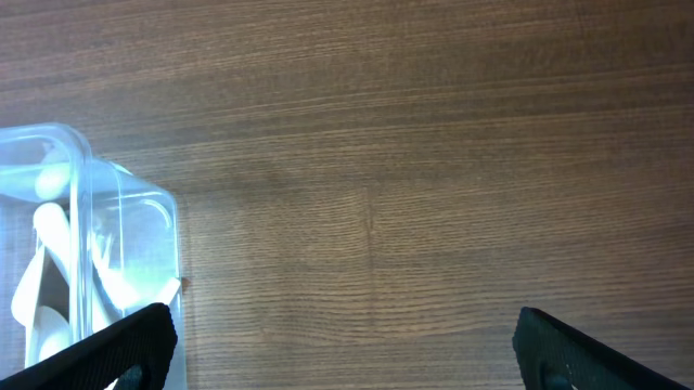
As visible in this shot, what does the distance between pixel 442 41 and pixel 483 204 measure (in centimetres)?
12.5

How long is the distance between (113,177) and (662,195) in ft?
1.186

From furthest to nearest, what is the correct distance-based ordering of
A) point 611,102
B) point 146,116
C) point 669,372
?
point 146,116
point 611,102
point 669,372

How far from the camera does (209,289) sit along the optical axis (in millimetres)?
240

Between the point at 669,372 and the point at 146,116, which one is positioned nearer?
the point at 669,372

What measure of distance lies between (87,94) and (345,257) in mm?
241

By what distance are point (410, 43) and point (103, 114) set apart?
243 millimetres

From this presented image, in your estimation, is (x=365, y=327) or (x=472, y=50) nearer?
(x=365, y=327)

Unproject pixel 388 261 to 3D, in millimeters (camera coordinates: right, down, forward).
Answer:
(30, 45, 235)

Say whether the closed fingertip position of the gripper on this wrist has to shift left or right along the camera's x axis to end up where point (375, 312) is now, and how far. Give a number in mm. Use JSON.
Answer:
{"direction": "right", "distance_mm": 21}

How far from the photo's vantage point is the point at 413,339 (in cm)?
22.5

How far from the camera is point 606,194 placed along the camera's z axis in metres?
0.232

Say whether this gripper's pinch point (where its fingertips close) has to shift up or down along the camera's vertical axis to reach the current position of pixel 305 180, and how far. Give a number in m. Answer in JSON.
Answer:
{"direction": "up", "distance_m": 0.044}

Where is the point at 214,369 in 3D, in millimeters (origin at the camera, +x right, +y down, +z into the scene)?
(-85, 116, 230)

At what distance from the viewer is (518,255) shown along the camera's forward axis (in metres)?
0.229

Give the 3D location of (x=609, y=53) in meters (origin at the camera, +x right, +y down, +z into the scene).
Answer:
(0.191, -0.101, 0.250)

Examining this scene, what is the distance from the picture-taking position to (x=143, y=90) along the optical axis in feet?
0.896

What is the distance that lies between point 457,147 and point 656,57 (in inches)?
6.15

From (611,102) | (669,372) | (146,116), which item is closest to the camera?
(669,372)

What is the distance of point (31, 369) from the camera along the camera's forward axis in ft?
0.196

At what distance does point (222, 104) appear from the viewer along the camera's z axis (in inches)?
10.46

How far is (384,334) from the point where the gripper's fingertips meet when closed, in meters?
0.146

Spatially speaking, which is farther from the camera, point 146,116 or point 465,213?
point 146,116

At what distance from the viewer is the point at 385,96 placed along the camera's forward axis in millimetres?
257

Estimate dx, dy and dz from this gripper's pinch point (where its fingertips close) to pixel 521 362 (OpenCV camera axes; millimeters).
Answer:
(47, 10, -3)

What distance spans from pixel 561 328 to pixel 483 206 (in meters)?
0.167

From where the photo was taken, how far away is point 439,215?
0.781ft
